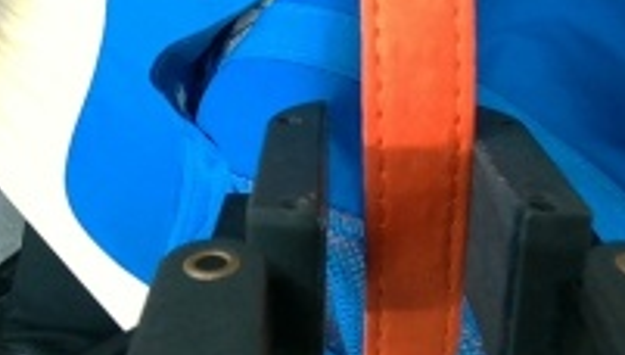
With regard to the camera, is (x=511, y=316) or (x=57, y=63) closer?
(x=511, y=316)

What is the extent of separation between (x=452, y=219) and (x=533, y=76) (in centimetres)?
3.1

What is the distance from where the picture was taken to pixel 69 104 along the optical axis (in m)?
0.308

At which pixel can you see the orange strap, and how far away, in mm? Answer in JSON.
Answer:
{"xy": [415, 147], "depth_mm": 91}

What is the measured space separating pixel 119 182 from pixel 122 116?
2.2 cm

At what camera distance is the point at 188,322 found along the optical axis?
6.4 cm

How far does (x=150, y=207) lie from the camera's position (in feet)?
0.748

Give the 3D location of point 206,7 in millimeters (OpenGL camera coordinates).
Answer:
(-33, 53, -207)

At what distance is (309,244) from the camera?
75mm

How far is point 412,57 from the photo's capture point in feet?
0.292

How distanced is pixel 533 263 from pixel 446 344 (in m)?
0.028

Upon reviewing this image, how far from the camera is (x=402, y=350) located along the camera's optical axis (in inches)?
3.86

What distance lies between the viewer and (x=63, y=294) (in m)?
0.417

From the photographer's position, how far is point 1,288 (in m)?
0.570

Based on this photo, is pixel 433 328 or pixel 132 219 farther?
pixel 132 219

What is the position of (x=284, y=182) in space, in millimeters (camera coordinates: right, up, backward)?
(-3, 0, -81)

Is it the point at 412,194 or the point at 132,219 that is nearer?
the point at 412,194
